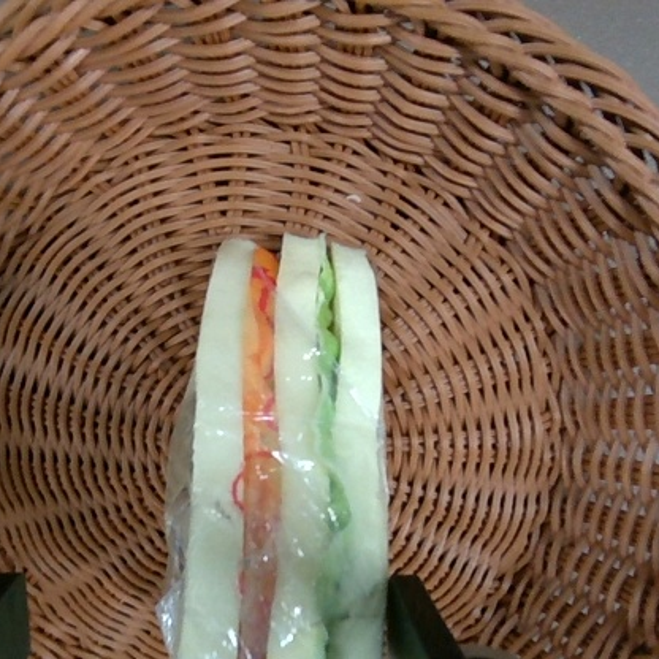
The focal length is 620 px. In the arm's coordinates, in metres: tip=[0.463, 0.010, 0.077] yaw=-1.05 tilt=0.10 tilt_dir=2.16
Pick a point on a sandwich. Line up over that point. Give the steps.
Sandwich: pixel (276, 507)
Spot straight below the gripper: (212, 585)
Gap right in the image ~ 0.018 m
Gap up in the image ~ 0.028 m
Image right, in the arm's axes = (cos(yaw), sin(yaw)) = (cos(-1.05), sin(-1.05)) = (0.498, -0.867)
Image up, in the arm's axes = (-sin(yaw), cos(yaw)) = (0.867, 0.498)
Move = gap right * image right + gap up * image up = 0.018 * (0.498, -0.867) + 0.028 * (0.867, 0.498) = (0.033, -0.002) m
Goal = tip + move = (0.463, 0.010) + (0.033, -0.002) = (0.496, 0.008) m
Distance to move = sqrt(0.033**2 + (-0.002)**2) = 0.033 m
Lined up already (within 0.02 m)? 0.033 >= 0.02, so no
